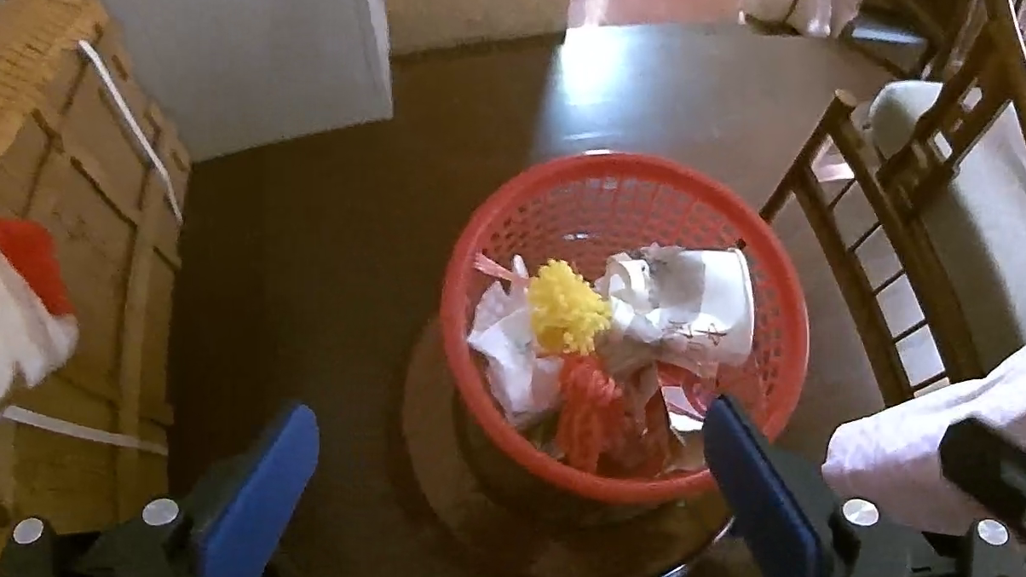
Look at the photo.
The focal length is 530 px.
(1) Please compare the red plastic basket near <583, 210> and the yellow pom-pom near <568, 313> and say which is nearer to the camera.
(A) the red plastic basket
(B) the yellow pom-pom
Solution: B
(2) Let's figure out how wide the yellow pom-pom near <568, 313> is.
(A) 0.094 meters
(B) 0.027 meters
(C) 0.050 meters
(D) 0.175 meters
Solution: C
